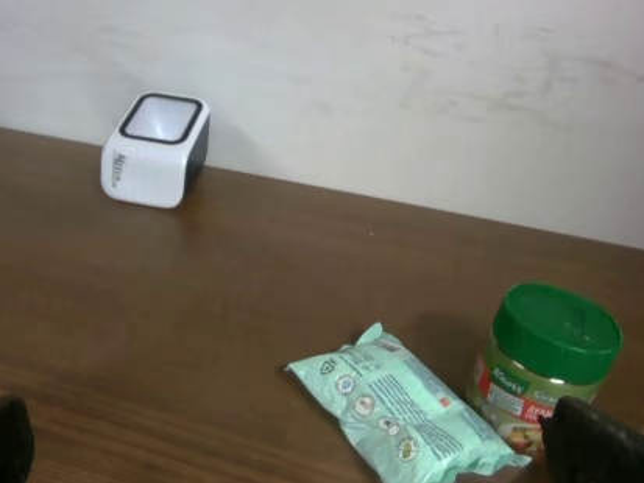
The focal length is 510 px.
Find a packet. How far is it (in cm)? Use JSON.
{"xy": [420, 435], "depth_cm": 26.2}
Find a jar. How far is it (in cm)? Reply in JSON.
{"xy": [555, 341], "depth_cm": 26.9}
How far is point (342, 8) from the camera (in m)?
0.534
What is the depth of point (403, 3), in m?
0.521
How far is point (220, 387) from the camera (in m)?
0.327
